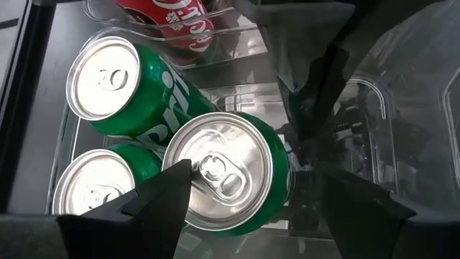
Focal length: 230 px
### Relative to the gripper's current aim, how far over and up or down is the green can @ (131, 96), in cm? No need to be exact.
7 to the left / 3 up

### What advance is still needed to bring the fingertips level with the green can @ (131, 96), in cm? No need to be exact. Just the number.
3

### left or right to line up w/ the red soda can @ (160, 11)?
left

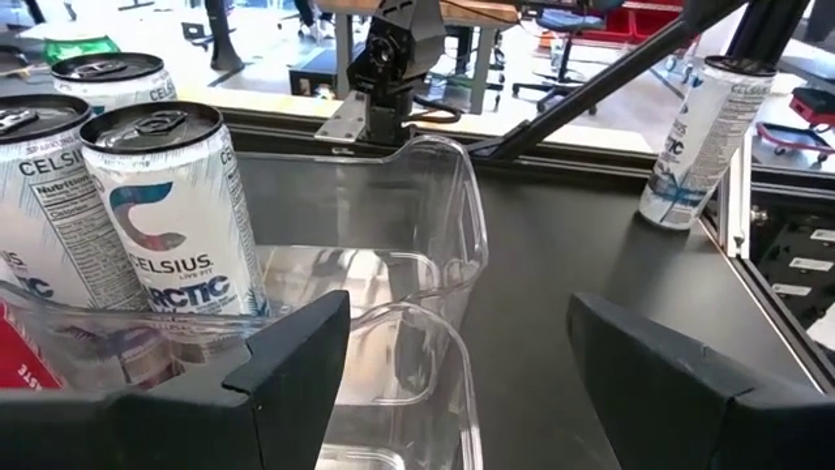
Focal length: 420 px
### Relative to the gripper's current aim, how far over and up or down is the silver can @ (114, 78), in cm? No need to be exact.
18 to the left / 6 up

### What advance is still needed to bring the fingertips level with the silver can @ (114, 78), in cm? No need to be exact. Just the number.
15

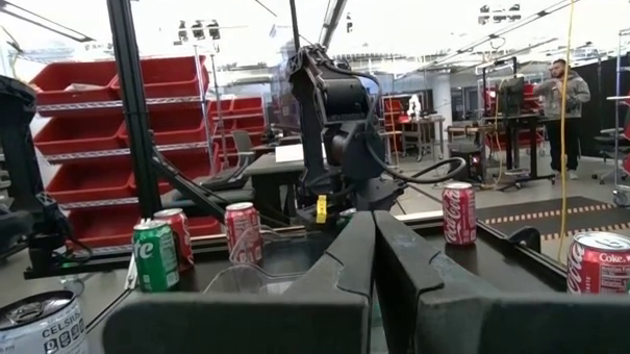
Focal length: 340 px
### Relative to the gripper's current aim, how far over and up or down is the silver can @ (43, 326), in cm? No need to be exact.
23 to the left / 14 down

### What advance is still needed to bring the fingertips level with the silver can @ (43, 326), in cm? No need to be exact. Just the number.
9

